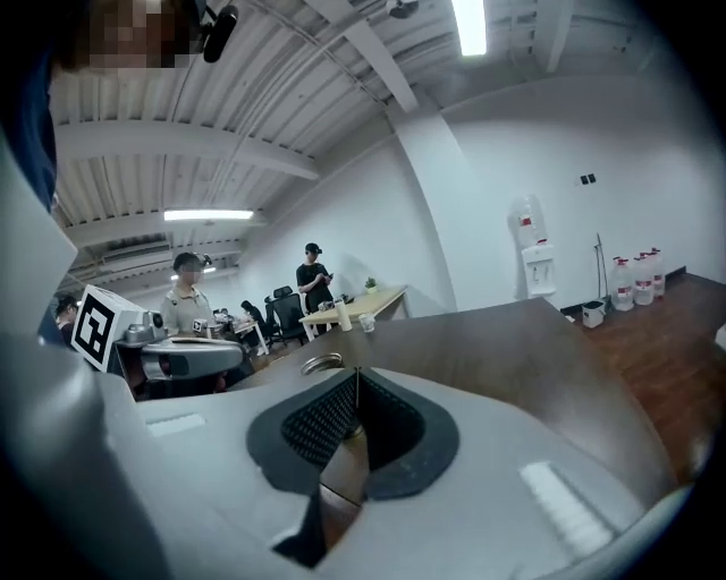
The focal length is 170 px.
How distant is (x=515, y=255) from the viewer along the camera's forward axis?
4.282ft

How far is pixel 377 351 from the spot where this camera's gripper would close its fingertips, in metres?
0.569

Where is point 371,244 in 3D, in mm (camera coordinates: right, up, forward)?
(126, 523, 2148)

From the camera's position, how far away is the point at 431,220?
1.715 m

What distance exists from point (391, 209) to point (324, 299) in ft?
4.542

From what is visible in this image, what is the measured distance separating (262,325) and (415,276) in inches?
124.66

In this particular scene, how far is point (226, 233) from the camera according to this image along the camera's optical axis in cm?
321.4

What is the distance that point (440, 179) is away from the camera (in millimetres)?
1393

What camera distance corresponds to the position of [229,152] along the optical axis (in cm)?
111.9

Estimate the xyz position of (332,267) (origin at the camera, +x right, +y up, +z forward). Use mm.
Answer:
(-436, 258, 2558)

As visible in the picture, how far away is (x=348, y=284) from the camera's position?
2.481 m

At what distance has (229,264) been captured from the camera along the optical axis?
4.426 meters

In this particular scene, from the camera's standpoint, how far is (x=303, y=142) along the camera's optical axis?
67.01 inches

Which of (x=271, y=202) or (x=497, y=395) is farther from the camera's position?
(x=271, y=202)

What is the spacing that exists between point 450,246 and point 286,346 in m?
3.452

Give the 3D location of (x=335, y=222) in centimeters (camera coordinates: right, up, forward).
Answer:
(-37.7, 88.9, 233.4)

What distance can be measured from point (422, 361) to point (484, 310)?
39.8 centimetres

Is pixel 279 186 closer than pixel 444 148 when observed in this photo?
No

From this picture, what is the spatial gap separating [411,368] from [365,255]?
6.169 ft

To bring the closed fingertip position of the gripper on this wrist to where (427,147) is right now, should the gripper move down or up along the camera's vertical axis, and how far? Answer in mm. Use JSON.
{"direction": "up", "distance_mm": 1406}

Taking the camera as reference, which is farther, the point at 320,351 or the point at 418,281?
the point at 418,281

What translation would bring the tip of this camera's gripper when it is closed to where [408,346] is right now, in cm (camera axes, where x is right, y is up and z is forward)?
(18.1, -17.4, 49.1)

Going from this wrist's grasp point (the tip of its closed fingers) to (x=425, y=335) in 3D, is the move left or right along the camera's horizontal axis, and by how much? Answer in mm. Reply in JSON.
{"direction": "right", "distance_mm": 259}

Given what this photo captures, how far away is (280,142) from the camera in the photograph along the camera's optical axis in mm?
1567

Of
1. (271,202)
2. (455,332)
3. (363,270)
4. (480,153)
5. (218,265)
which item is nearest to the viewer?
(455,332)

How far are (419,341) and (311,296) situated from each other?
1.740 meters

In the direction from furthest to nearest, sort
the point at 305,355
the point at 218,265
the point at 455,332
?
the point at 218,265, the point at 305,355, the point at 455,332
